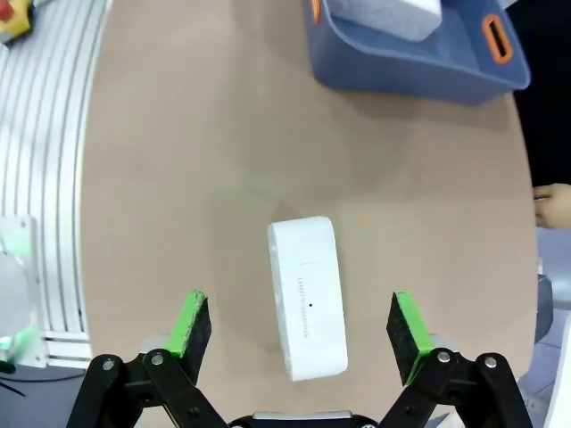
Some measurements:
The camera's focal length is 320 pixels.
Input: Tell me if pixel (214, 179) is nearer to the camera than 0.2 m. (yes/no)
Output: no
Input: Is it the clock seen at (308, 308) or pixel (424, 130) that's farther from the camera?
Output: pixel (424, 130)
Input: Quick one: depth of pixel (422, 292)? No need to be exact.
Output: 0.34 m
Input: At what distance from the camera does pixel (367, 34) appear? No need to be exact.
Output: 0.36 m
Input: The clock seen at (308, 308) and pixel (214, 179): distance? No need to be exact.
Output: 0.15 m
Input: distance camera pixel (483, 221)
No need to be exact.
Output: 0.36 m
